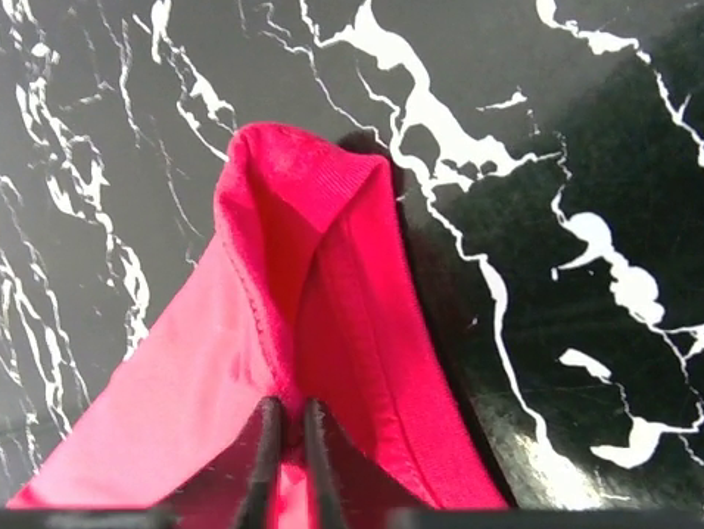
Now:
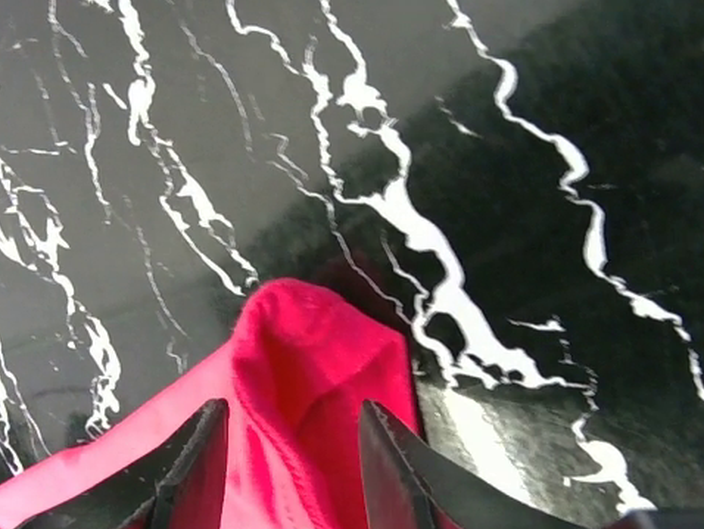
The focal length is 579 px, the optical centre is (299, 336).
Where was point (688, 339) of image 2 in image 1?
[649, 60]
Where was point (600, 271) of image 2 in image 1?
[553, 21]
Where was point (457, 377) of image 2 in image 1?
[435, 190]
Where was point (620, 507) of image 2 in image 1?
[614, 287]
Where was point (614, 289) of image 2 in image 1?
[570, 35]
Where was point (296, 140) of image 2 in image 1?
[280, 2]
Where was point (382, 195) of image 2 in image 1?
[352, 25]
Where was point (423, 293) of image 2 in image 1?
[396, 111]
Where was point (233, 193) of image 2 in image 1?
[233, 76]
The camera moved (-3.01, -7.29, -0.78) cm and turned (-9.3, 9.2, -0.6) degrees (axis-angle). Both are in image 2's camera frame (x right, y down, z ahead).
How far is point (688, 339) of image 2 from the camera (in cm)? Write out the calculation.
Match in image 1: (649, 60)
Lens distortion: small
With the camera's turn undone = (649, 60) rotated by (9.3, -9.2, 0.6) degrees = (561, -33)
Parallax in y = -33 - 339 = -372 px
Pixels from centre = -33 - 336 = -369 px
Depth = (focal length × move down - pixels from centre × move ahead) / parallax = (579 × (-7.29) - (-369) × (-0.78)) / (-372) = (-4220.91 - 287.82) / (-372) = -4508.73 / (-372) = 12.1 cm
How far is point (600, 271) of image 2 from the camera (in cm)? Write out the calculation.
Match in image 1: (553, 21)
Lens distortion: small
With the camera's turn undone = (553, 21) rotated by (9.3, -9.2, 0.6) degrees = (473, -87)
Parallax in y = -87 - 271 = -358 px
Pixels from centre = -87 - 336 = -423 px
Depth = (focal length × move down - pixels from centre × move ahead) / parallax = (579 × (-7.29) - (-423) × (-0.78)) / (-358) = (-4220.91 - 329.94) / (-358) = -4550.85 / (-358) = 12.7 cm
